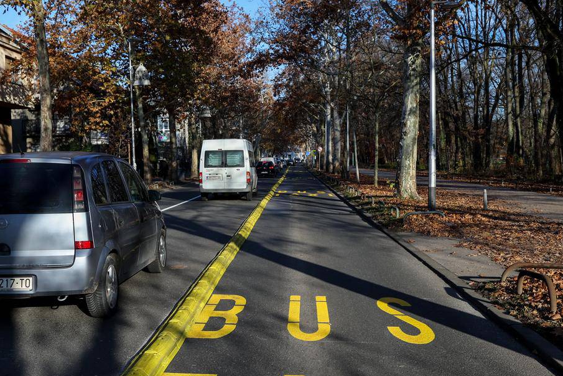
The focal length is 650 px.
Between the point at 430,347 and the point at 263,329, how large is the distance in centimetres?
163

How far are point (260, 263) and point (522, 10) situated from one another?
36.2 metres

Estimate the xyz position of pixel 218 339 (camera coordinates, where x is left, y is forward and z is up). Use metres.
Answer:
(0.60, 6.09, -1.44)

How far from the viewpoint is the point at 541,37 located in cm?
3430

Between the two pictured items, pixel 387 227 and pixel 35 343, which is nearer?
pixel 35 343

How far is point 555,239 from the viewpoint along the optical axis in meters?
12.9

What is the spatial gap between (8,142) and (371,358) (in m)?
38.4

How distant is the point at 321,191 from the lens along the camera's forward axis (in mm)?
33059

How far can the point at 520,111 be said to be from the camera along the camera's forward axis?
144 feet

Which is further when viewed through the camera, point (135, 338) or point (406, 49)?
point (406, 49)

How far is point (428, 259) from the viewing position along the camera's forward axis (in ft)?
35.9

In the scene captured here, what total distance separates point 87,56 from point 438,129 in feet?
130

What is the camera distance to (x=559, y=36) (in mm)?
30170

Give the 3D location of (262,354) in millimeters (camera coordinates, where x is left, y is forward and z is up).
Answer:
(166, 5645, -1463)

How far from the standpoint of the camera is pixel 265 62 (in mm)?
35434

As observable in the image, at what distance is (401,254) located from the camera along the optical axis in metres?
11.8

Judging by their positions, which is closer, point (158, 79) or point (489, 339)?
point (489, 339)

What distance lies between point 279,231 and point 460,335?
903cm

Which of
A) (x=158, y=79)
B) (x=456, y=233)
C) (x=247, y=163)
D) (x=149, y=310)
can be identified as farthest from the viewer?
(x=158, y=79)

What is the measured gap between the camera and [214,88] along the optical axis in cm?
4201

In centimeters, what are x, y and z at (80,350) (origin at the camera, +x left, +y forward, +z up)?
(177, 559, -143)

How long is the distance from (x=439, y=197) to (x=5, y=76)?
77.9 ft

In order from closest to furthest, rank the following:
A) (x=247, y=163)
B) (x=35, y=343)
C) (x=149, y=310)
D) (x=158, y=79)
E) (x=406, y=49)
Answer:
(x=35, y=343), (x=149, y=310), (x=406, y=49), (x=247, y=163), (x=158, y=79)
